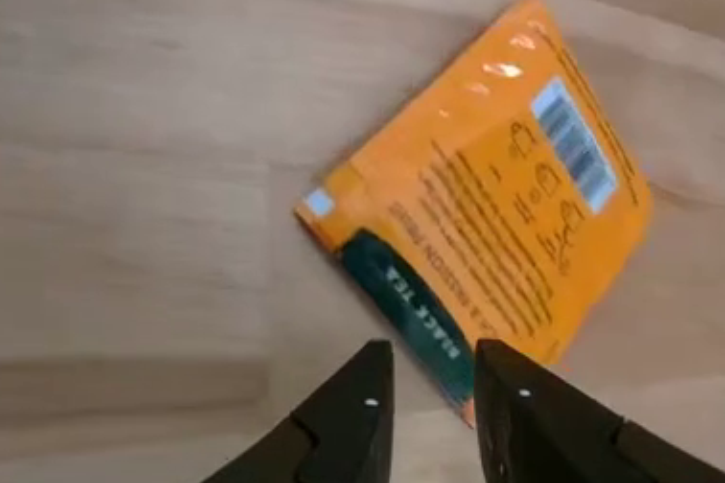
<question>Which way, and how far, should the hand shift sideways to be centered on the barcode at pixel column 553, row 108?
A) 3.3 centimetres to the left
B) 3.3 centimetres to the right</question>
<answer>B) 3.3 centimetres to the right</answer>
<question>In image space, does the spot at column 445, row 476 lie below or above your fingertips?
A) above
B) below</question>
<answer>B) below</answer>
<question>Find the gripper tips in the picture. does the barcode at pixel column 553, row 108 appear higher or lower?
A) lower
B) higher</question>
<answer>B) higher</answer>
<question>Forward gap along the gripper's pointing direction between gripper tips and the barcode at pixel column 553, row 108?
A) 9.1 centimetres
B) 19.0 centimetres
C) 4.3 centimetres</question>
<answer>C) 4.3 centimetres</answer>
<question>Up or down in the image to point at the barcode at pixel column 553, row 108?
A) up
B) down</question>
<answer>A) up</answer>
